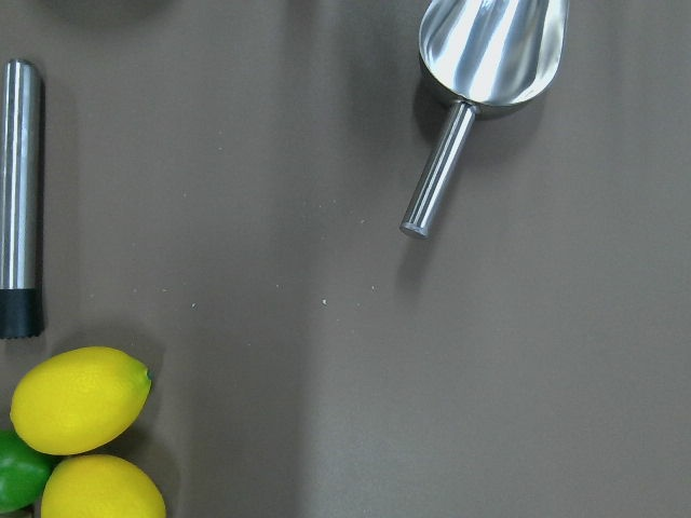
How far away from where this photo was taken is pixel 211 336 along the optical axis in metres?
0.370

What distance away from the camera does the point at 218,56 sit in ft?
1.254

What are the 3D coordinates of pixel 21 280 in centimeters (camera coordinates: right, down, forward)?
(-23.3, 1.6, 35.7)

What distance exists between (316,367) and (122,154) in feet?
0.716

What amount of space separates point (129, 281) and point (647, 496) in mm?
407

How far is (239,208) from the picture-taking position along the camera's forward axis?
375 millimetres

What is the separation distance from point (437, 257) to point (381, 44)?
0.167 meters

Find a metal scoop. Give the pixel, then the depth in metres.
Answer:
(486, 65), 0.351 metres

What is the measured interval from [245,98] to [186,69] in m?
0.052

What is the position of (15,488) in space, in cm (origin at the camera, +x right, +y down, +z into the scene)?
(-21.7, 15.2, 32.5)

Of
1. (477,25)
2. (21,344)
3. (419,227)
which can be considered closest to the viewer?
(419,227)

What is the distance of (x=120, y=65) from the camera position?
385 mm

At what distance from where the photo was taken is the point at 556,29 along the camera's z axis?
342 millimetres

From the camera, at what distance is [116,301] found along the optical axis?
0.374 m

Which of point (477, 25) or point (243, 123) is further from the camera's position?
point (243, 123)

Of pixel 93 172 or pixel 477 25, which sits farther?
pixel 93 172

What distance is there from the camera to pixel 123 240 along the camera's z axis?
0.376m

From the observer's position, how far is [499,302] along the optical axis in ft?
1.194
